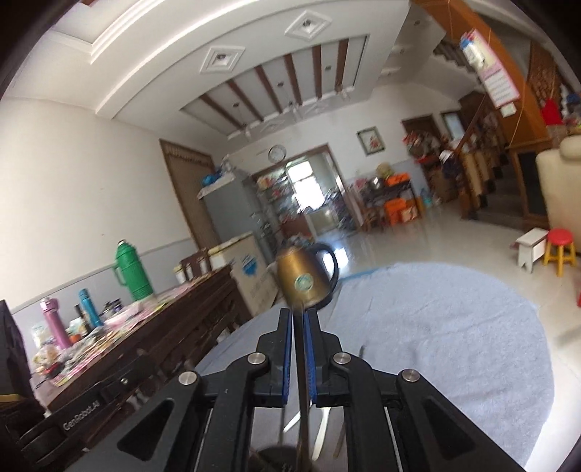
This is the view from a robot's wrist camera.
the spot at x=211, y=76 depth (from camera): 5.8 ft
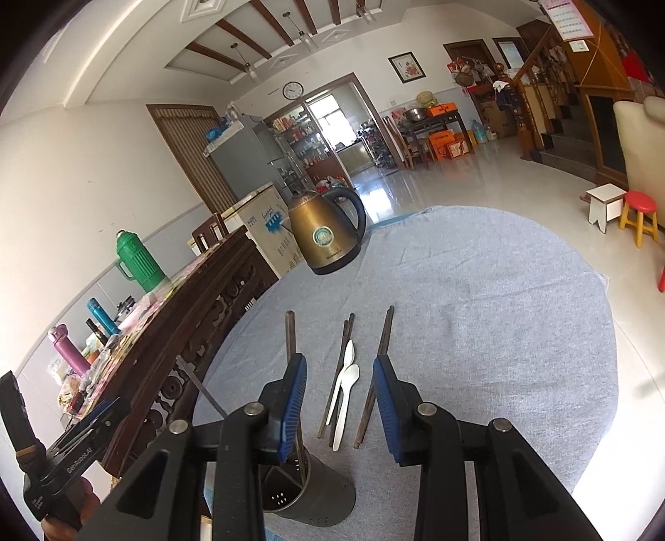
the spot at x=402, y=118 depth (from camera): 10.7 ft
